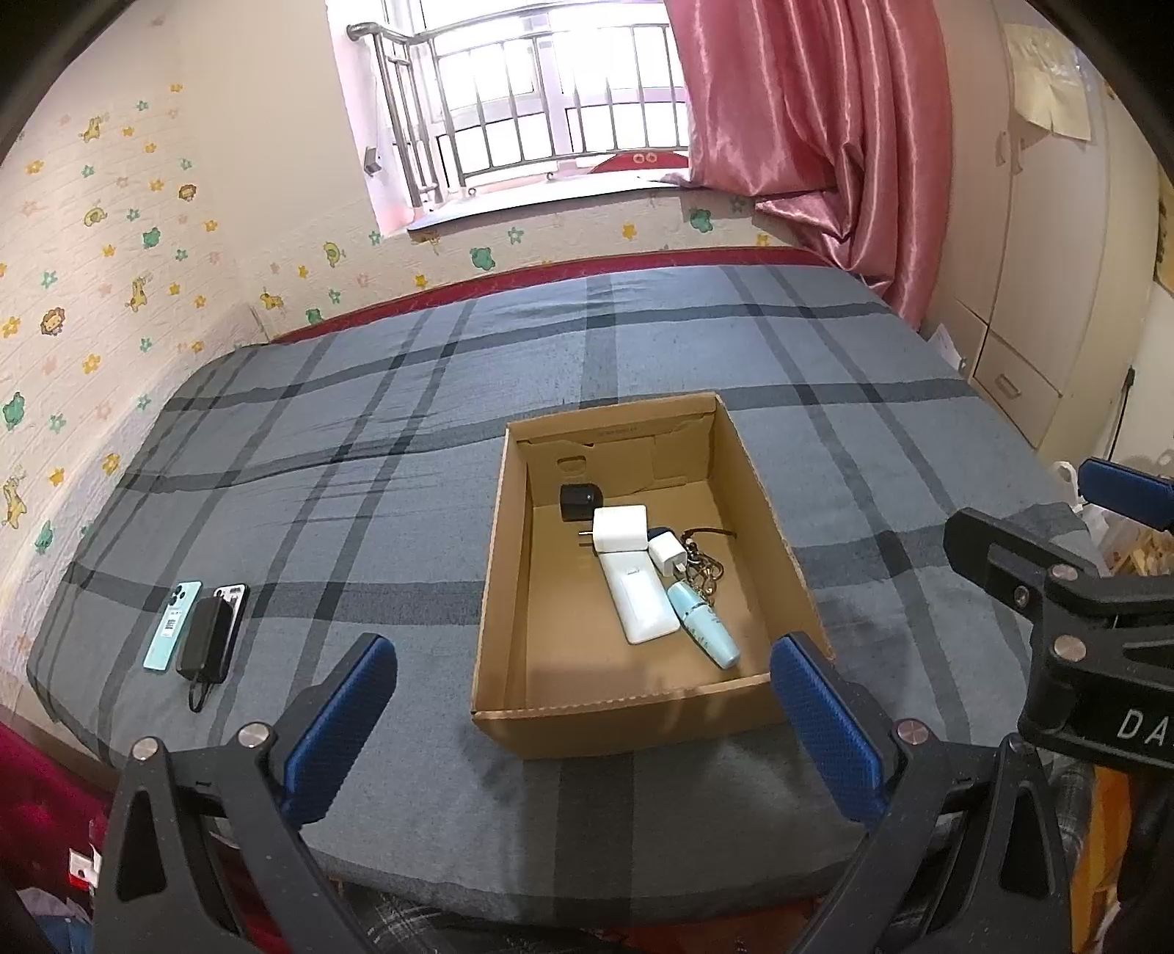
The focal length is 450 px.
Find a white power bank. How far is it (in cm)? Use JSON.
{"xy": [637, 597], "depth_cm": 38.5}
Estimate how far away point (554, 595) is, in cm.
42.9
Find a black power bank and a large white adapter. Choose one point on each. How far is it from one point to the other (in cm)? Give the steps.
Black power bank: pixel (208, 636), depth ≈ 39.6 cm
Large white adapter: pixel (621, 527), depth ≈ 41.7 cm
Gap across the image ≈ 51.0 cm
Depth gap = 41.7 - 39.6 = 2.1 cm
Straight-line distance = √(gap across the image² + depth gap²) = √(51.0² + 2.1²) = 51.0 cm
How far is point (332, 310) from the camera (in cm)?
136.9
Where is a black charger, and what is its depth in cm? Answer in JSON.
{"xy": [579, 500], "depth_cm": 47.0}
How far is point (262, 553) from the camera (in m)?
0.527
